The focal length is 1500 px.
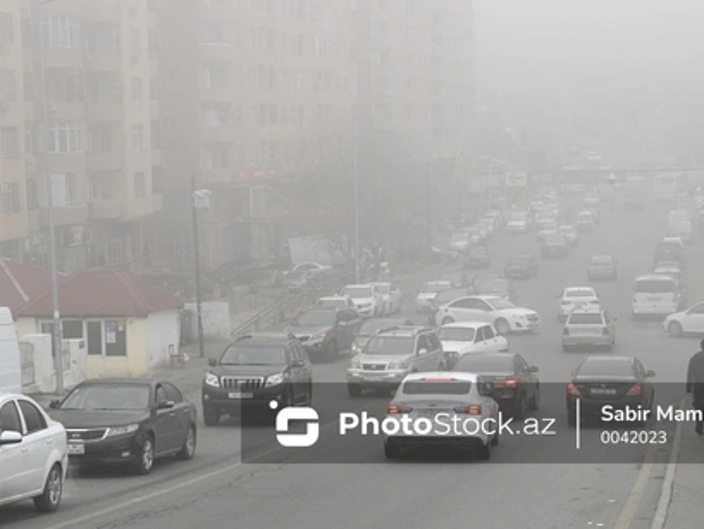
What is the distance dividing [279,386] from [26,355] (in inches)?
473

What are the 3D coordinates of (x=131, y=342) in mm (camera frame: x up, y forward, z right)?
(-2360, 45467, -6711)

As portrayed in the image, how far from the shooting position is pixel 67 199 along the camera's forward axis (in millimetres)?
74344

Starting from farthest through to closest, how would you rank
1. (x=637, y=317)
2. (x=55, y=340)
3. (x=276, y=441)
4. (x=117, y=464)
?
(x=637, y=317) → (x=55, y=340) → (x=276, y=441) → (x=117, y=464)

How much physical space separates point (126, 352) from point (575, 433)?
64.8 feet

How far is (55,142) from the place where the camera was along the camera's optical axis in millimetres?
73790

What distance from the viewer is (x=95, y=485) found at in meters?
21.5

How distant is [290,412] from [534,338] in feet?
96.2

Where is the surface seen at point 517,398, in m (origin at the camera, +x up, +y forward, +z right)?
(-2.79, 31.16, 3.43)

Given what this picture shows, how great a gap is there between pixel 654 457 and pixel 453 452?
11.1 ft

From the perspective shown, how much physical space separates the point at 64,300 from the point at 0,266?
3.63 meters

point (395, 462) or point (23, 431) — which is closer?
point (23, 431)

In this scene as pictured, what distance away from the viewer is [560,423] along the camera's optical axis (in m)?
31.4

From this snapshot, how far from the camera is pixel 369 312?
66012 millimetres

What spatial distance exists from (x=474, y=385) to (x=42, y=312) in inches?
943

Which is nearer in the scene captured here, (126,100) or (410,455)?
(410,455)

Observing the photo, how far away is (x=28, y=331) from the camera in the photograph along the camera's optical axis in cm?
4535

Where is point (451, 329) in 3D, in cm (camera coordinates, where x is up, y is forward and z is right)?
(-201, 4599, 306)

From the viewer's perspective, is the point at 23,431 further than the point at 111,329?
No

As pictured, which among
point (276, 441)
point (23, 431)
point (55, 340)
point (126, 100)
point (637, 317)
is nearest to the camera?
point (23, 431)

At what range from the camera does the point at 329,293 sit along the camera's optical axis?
73.2 m

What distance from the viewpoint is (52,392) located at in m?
41.1

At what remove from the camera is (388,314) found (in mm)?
69465
